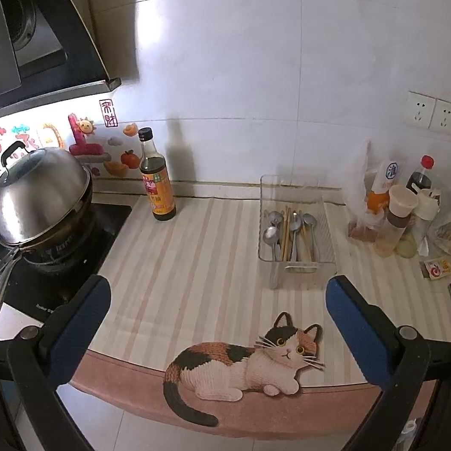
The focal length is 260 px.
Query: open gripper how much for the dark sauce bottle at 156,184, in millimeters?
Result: 61 millimeters
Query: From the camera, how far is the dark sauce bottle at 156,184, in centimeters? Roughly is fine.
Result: 59 centimeters
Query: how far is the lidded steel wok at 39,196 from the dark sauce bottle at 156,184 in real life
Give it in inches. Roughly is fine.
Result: 10 inches
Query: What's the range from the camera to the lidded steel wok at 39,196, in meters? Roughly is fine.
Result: 0.45 meters
